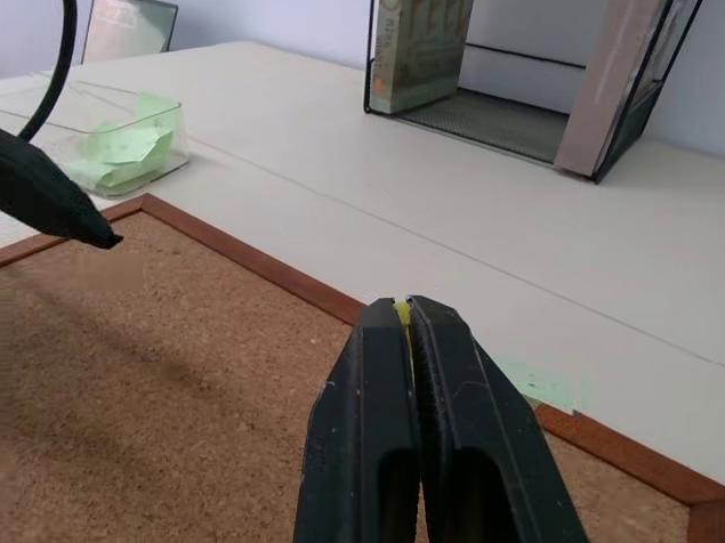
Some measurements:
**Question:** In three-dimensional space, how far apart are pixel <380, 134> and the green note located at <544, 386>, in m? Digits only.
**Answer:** 0.352

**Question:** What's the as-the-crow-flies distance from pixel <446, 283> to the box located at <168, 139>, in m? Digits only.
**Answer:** 0.270

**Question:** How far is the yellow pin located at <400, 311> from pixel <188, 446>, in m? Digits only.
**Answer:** 0.134

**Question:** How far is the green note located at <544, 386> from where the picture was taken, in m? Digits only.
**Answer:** 0.227

